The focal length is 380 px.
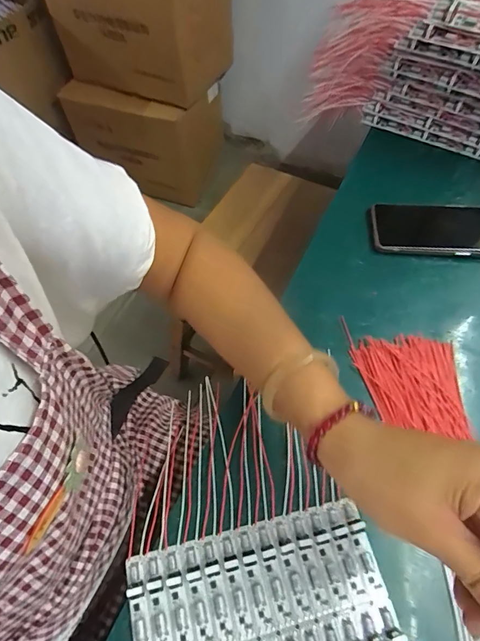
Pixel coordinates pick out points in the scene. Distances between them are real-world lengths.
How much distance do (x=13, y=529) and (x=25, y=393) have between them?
7.5cm

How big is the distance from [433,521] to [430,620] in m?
0.167

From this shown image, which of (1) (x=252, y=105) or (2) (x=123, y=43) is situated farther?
(1) (x=252, y=105)

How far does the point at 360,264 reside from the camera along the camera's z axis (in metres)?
0.459

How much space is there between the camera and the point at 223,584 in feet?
0.933

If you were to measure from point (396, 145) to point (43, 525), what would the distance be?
2.053 ft

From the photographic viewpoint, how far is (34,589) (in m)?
0.261

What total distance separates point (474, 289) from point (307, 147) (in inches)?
52.27

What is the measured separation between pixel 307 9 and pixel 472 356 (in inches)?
43.41

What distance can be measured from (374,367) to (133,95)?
1.285 meters

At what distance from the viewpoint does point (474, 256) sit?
1.482 feet

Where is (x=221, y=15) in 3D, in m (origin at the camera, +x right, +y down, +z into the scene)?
(-0.055, -0.905, 1.206)

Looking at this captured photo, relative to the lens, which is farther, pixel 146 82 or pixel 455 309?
pixel 146 82

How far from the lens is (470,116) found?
1.696 feet

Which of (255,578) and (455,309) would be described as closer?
(255,578)

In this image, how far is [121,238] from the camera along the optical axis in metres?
0.269

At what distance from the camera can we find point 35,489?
209 mm

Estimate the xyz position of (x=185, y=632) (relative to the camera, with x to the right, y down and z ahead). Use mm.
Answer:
(-41, 233, 270)

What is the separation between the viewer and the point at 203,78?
1.259 metres

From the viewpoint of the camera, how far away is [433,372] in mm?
373

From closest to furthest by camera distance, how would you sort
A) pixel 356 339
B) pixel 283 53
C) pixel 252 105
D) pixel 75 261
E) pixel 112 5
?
pixel 75 261 < pixel 356 339 < pixel 112 5 < pixel 283 53 < pixel 252 105

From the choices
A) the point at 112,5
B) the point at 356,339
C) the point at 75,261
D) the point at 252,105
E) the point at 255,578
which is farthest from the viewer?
the point at 252,105

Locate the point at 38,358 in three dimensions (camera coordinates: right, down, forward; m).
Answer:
(-0.117, 0.023, 0.220)
